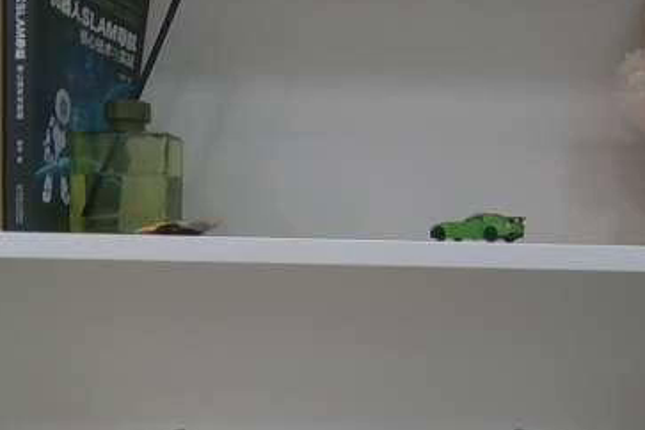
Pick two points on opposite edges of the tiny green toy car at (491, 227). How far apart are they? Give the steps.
Physical size ≈ 7.6 cm
Opposite edges: (434, 226), (523, 228)
Size in the image = sqrt((523 - 434)^2 + (228 - 226)^2) = 89 px
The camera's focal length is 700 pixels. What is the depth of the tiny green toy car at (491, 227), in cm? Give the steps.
Depth = focal length * physical size / size in the image = 700 * 7.6 / 89 = 59.8 cm
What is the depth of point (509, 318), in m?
0.746
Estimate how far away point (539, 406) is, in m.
0.752
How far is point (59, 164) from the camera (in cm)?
59.6
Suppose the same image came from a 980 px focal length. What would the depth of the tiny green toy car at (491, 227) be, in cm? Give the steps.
Depth = focal length * physical size / size in the image = 980 * 7.6 / 89 = 83.7 cm
